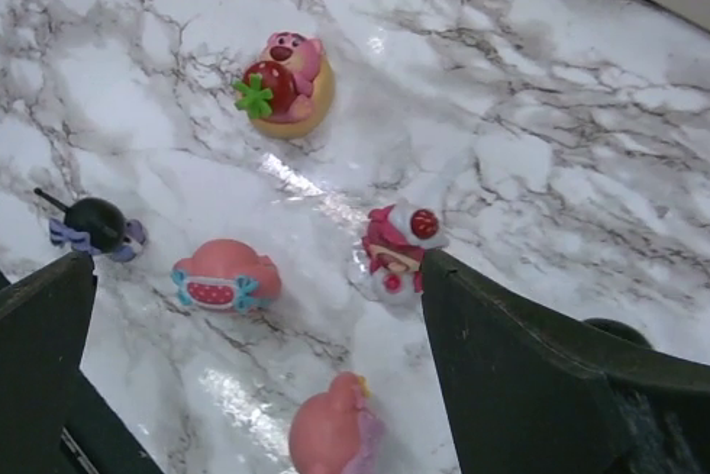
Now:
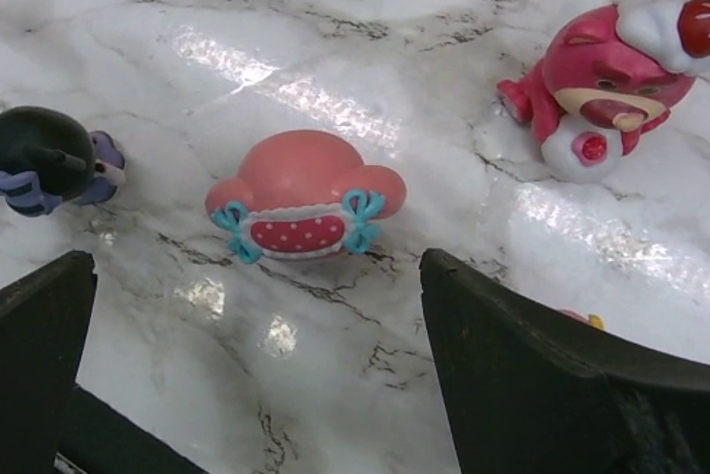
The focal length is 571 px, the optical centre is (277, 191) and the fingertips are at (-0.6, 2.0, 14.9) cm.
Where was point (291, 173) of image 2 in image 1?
[215, 259]
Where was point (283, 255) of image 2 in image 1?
[201, 304]
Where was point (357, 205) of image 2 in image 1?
[241, 283]
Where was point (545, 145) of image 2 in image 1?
[373, 277]
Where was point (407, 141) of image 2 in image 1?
[308, 261]
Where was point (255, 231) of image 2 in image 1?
[189, 287]
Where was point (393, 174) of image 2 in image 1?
[275, 274]
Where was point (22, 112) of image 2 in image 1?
[92, 199]
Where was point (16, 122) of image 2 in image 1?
[87, 205]
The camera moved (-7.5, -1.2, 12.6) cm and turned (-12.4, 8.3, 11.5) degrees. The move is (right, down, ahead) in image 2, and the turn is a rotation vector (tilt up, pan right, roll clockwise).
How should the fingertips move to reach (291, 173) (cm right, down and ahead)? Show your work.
Match in image 1: (215, 259)
Lens distortion: small
Without the rotation = (215, 259) rotated by (12.4, -8.3, -11.5) degrees = (133, 155)
Disparity in x = 133 - 291 = -158 px
Pixels from centre = 133 - 277 = -144 px
Depth = (focal length · move right - pixels from centre · move ahead) / disparity = (571 · (-7.5) - (-144) · 12.6) / (-158) = (-4282.5 - (-1814.4)) / (-158) = -2468.1 / (-158) = 15.6 cm
Right of the camera = (x - centre x) · depth / focal length = (291 - 277) · 15.6 / 571 = 0.4 cm
Down from the camera = (y - centre y) · depth / focal length = (173 - 191) · 15.6 / 571 = -0.5 cm
Offset = (right, down, depth) - fingertips = (0.4, -0.5, 15.6) - (-0.6, 2.0, 14.9) = (1.0, -2.5, 0.7) cm
Would closing now pinch that exact spot? no
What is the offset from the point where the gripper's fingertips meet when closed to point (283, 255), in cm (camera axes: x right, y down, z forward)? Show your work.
Match in image 1: (201, 304)
Lens distortion: small
Without the rotation = (201, 304) rotated by (12.4, -8.3, -11.5) degrees = (130, 202)
Disparity in x = 130 - 283 = -153 px
Pixels from centre = 130 - 277 = -147 px
Depth = (focal length · move right - pixels from centre · move ahead) / disparity = (571 · (-7.5) - (-147) · 12.6) / (-153) = (-4282.5 - (-1852.2)) / (-153) = -2430.3 / (-153) = 15.9 cm
Right of the camera = (x - centre x) · depth / focal length = (283 - 277) · 15.9 / 571 = 0.2 cm
Down from the camera = (y - centre y) · depth / focal length = (255 - 191) · 15.9 / 571 = 1.8 cm
Offset = (right, down, depth) - fingertips = (0.2, 1.8, 15.9) - (-0.6, 2.0, 14.9) = (0.8, -0.2, 1.0) cm
Would closing now pinch that exact spot? maybe
